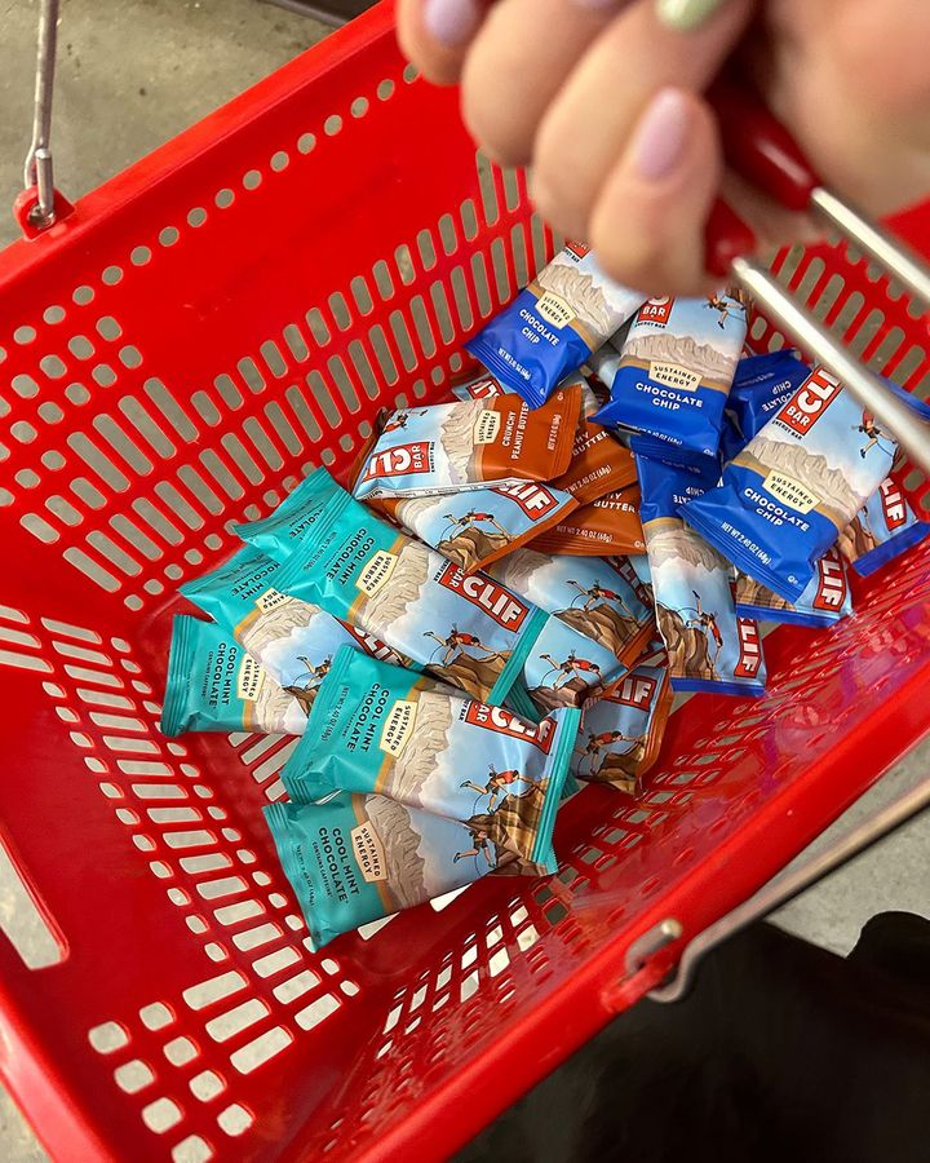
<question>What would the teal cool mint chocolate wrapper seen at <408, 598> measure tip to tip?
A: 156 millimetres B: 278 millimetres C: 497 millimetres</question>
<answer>A</answer>
